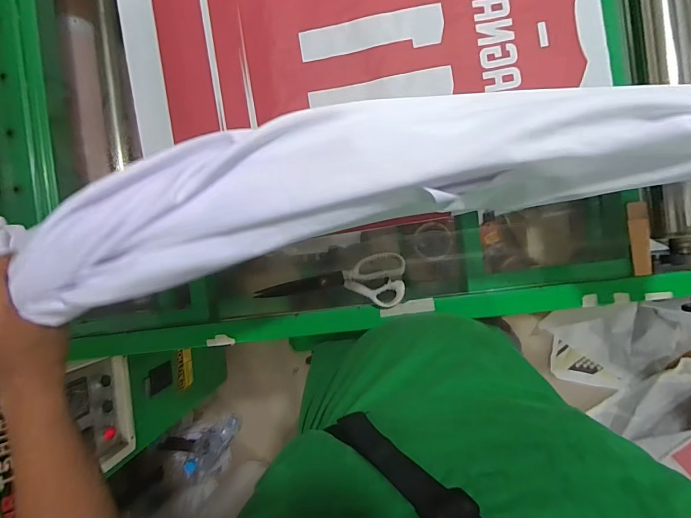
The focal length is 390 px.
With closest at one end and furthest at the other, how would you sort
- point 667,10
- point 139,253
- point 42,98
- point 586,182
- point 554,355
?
point 139,253, point 586,182, point 667,10, point 42,98, point 554,355

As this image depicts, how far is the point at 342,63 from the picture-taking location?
2.094ft

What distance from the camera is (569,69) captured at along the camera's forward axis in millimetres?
605

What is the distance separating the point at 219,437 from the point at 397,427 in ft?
4.075

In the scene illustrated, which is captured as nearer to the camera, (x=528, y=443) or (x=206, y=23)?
(x=528, y=443)

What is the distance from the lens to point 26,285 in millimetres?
347

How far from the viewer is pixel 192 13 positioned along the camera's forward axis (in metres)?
0.655

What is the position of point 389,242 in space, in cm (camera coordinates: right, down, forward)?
(14.2, -5.6, 127.1)

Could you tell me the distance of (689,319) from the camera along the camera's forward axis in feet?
4.330

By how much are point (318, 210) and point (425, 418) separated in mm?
207

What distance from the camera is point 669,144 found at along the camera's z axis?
33.6cm

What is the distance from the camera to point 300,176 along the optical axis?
0.374 meters

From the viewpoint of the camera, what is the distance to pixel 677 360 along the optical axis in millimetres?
1236

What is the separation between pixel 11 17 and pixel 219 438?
48.81 inches

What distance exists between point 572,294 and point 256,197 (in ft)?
1.642

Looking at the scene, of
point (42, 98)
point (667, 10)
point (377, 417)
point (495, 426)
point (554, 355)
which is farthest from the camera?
point (554, 355)

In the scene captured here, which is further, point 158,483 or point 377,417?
point 158,483

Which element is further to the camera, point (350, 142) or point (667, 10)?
point (667, 10)

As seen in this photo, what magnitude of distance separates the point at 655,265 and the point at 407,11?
56.9cm

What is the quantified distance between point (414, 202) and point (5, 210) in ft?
2.307

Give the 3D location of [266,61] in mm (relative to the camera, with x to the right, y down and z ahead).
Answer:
(-130, -328, 646)

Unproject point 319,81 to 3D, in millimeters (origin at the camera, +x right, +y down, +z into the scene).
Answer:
(-43, -293, 643)

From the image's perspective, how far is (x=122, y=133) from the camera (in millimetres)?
887
